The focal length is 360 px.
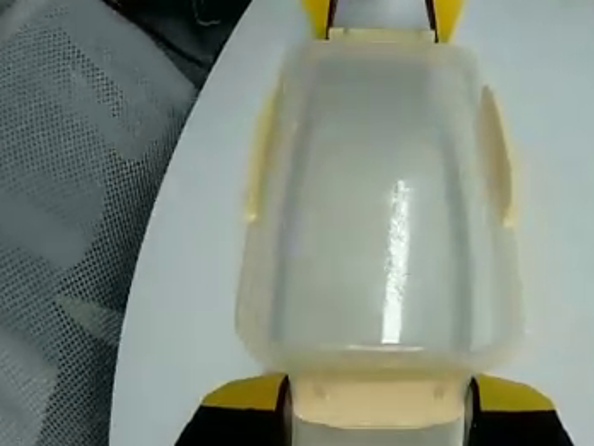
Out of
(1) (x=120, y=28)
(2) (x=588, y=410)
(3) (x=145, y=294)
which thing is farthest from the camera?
(1) (x=120, y=28)

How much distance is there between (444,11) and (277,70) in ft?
0.511

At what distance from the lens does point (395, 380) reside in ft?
0.360

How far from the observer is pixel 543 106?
0.226 metres

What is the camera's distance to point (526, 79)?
0.241m

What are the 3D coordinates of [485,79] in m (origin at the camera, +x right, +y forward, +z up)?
(0.149, 0.246, 0.117)

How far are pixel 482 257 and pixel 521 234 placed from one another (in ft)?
0.111

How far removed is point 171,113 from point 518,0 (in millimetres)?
389

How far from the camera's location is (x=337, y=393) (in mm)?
112

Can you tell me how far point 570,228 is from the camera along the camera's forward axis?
0.183 metres

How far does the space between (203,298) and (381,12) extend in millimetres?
299

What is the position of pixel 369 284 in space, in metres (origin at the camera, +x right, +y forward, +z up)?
(0.035, 0.174, -0.031)

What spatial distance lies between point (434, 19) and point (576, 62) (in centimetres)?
20.8

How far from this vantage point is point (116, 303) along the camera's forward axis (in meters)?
0.235

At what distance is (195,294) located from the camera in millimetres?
211

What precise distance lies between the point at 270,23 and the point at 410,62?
7.89 inches

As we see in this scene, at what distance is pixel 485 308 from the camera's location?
0.174m

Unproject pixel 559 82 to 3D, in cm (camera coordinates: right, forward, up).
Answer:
(22.4, 23.5, 12.3)

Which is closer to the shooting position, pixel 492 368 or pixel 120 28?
pixel 492 368

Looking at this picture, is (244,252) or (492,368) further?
(244,252)

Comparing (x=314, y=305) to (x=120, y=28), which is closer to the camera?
(x=314, y=305)

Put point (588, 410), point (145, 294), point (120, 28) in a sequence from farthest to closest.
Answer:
point (120, 28), point (145, 294), point (588, 410)

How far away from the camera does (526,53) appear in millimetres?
254
